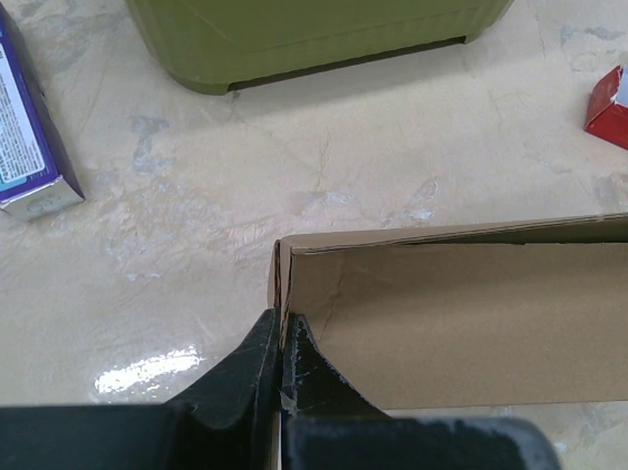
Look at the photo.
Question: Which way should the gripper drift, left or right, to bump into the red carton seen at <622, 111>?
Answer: right

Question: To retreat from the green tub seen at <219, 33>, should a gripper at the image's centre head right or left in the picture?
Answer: right

